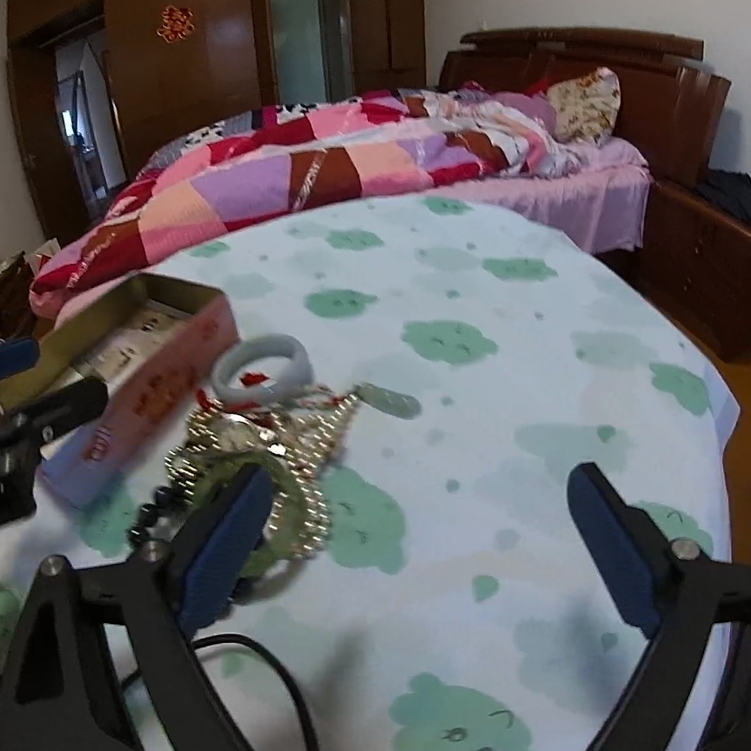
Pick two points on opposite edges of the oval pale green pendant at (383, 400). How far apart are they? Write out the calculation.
True size ≈ 4.6 cm
Edge pixels: (355, 392), (421, 411)
Size in pixels = √((421 - 355)² + (411 - 392)²) = 69 px
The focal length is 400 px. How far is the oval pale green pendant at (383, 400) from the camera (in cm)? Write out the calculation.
Distance = focal length × true size / size in pixels = 400 × 4.6 / 69 = 26.7 cm
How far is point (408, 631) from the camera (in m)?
0.14
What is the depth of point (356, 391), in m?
0.26
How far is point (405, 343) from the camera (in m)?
0.30
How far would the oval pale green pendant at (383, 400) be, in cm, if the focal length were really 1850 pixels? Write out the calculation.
Distance = focal length × true size / size in pixels = 1850 × 4.6 / 69 = 123.3 cm
